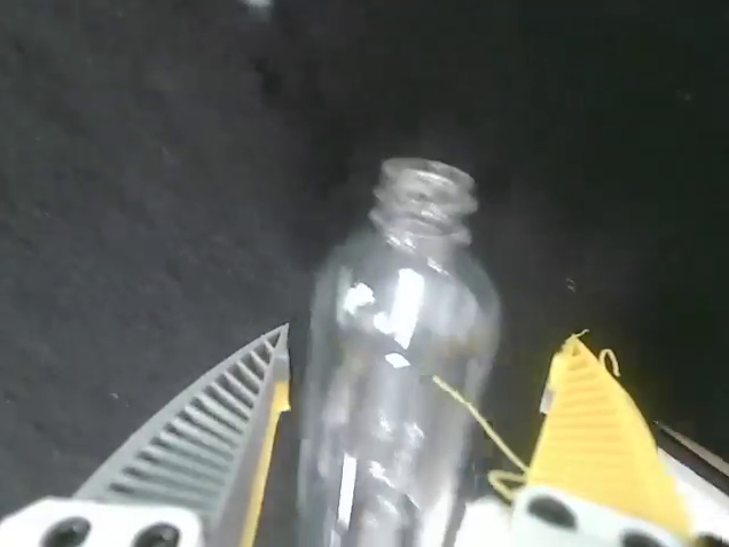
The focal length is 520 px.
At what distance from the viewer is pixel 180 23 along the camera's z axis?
0.120 meters

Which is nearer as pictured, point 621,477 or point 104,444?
point 621,477

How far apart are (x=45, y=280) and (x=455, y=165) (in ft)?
0.388

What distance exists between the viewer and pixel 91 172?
5.27 inches

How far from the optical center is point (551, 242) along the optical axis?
0.144 metres

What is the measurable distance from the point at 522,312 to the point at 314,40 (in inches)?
3.64

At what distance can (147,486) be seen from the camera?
0.265 feet

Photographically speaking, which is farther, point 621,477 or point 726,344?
point 726,344

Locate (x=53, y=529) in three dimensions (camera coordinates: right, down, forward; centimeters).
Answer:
(-4.1, 3.4, 6.8)

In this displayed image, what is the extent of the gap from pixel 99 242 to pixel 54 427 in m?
0.070

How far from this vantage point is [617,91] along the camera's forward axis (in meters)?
0.129

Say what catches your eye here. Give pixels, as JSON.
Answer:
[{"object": "clear bottle", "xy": [406, 274]}]

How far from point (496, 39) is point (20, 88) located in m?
0.116

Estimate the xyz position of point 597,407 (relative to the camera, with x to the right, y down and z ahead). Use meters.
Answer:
(0.046, 0.026, 0.104)

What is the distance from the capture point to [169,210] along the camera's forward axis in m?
0.139

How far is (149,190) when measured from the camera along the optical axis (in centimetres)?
13.6

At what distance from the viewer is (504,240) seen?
144 millimetres
